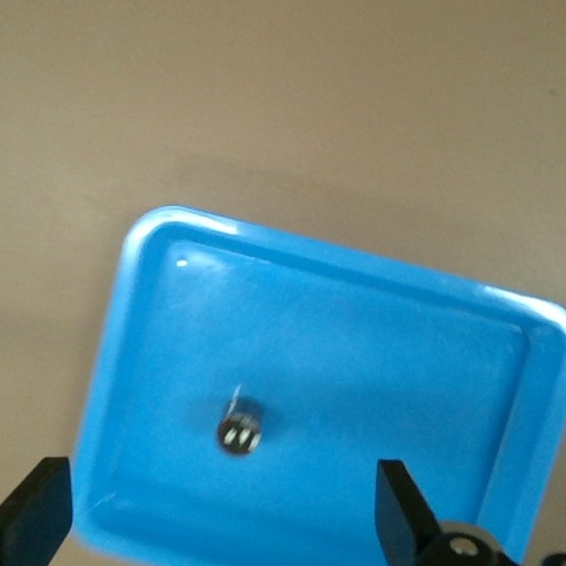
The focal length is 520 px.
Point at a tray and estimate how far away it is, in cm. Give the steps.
Position in the image: (386, 353)
Opposite edges: (95, 370), (546, 485)
Span in pixels = √((546 − 95)² + (485 − 370)²) = 465 px
Real span ≈ 33.2 cm
Depth = focal length × real span ÷ span in pixels = 520 × 33.2 ÷ 465 = 37.1 cm
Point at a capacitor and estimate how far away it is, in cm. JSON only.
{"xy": [241, 427], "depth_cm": 35.2}
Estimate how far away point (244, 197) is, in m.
0.386
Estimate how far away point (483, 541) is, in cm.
10.6
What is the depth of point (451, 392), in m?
0.392
